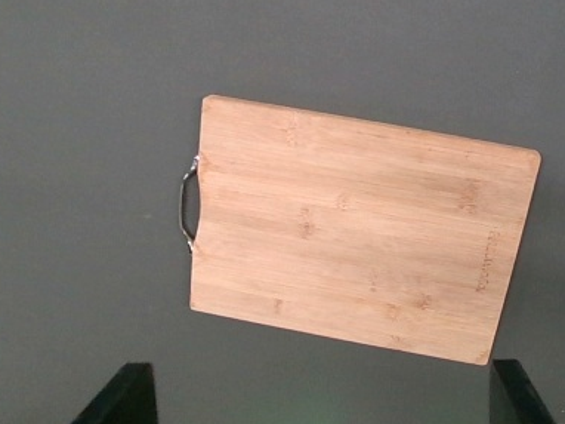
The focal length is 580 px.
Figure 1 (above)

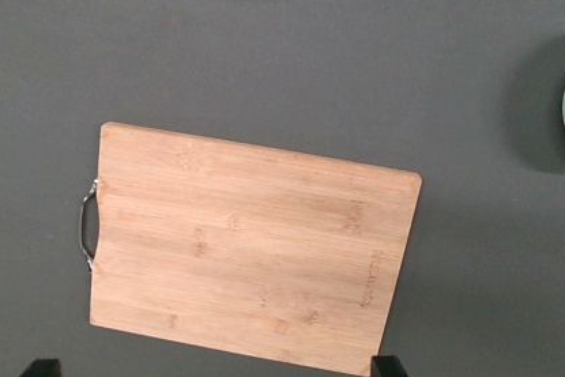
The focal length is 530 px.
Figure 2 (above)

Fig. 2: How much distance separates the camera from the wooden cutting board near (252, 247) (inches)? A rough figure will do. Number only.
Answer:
22
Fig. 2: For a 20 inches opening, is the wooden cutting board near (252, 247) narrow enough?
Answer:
Yes
